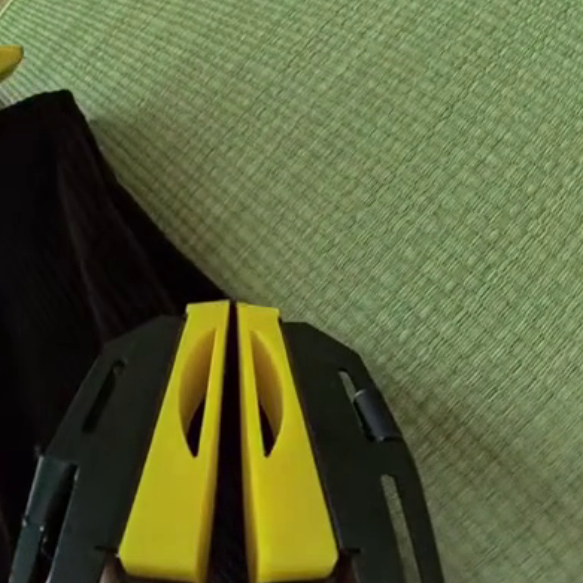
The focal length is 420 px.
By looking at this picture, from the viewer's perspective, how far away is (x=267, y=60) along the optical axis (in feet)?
0.941

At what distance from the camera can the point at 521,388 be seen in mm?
199

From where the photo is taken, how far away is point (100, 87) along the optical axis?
346mm

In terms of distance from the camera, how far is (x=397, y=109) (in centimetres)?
24.7

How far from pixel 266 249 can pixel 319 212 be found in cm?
4.0

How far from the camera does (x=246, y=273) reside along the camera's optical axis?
26.1cm

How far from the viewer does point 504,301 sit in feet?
0.687

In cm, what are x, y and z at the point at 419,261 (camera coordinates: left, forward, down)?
(-7.1, 22.8, -1.7)

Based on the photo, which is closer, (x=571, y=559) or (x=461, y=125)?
(x=571, y=559)

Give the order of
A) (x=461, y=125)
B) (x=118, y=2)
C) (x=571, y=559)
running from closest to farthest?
(x=571, y=559)
(x=461, y=125)
(x=118, y=2)

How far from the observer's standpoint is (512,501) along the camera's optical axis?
0.187 metres

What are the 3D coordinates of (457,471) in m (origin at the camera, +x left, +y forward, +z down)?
(-0.089, 0.200, 0.092)

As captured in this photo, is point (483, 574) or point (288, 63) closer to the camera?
point (483, 574)

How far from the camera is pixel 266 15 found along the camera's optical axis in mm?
296

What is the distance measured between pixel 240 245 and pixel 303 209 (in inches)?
1.81

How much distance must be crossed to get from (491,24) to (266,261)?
22.1cm

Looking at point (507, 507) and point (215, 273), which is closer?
point (507, 507)

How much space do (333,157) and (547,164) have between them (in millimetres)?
128

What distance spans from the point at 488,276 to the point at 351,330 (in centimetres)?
8.1

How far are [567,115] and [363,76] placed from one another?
131mm

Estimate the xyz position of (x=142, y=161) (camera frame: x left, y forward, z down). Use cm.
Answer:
(11.5, 30.8, -10.4)

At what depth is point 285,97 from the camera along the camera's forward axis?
0.276m

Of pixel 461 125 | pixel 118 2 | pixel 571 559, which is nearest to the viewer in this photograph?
pixel 571 559
